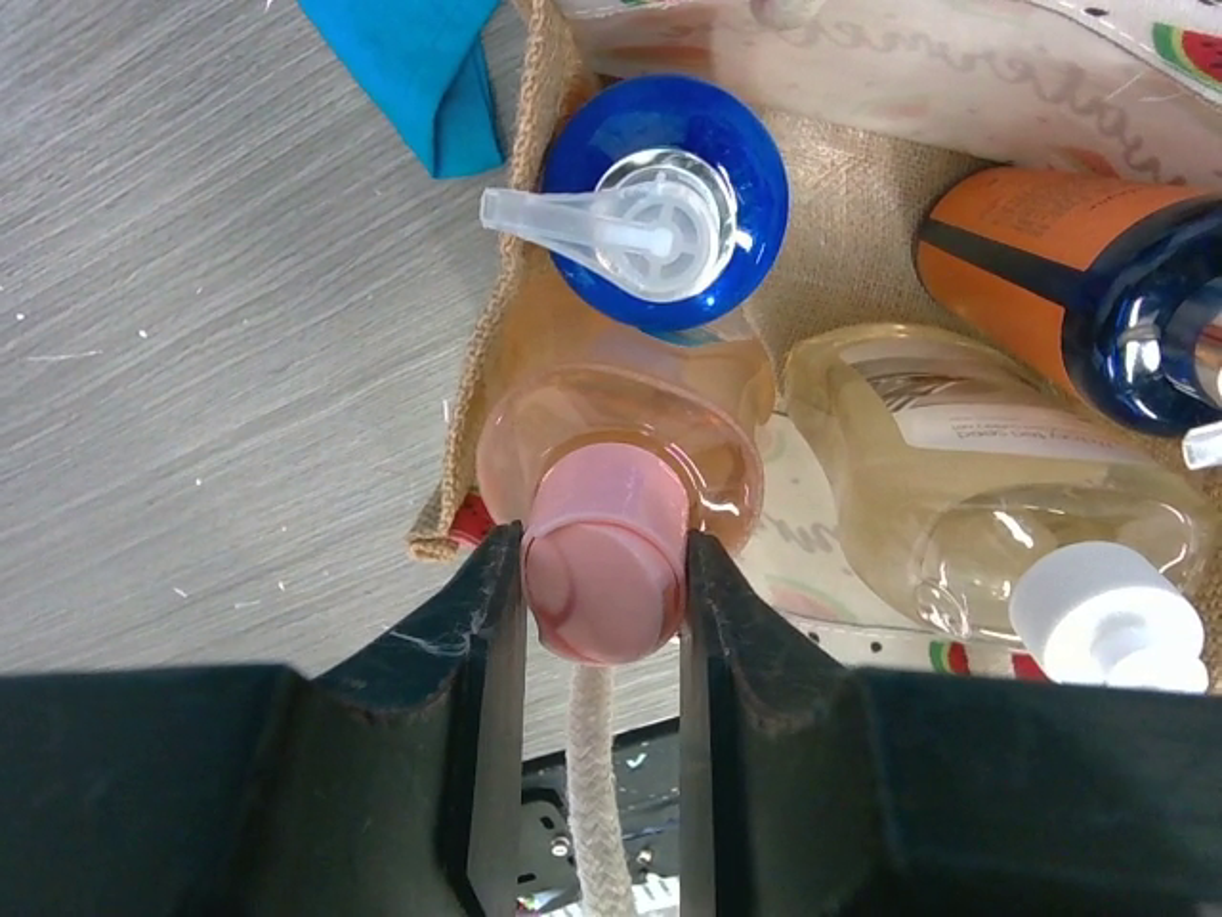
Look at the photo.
<question>So how long's the pink cap @ (604, 543)? Give it in mm. Just the number.</question>
<answer>40</answer>
<question>I need the width of the pink cap @ (604, 543). Give it in mm. Just the number.</question>
<answer>27</answer>
<question>Depth reading at the white cap @ (646, 237)? Give it in mm. Just the number.</question>
<answer>124</answer>
